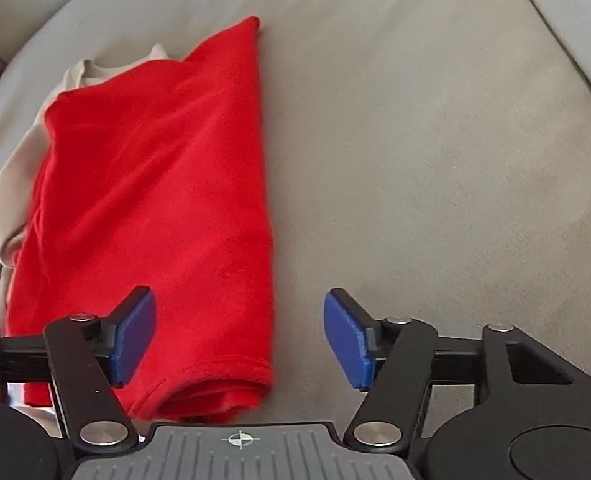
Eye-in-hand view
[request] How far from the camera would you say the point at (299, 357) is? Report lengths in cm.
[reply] around 21.7 centimeters
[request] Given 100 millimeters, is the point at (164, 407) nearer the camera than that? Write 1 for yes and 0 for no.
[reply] 0
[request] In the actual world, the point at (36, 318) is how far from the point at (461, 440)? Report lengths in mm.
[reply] around 288 millimeters
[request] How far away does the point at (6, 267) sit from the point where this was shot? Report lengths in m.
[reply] around 0.313 meters
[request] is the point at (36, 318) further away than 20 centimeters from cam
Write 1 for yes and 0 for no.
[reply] 1
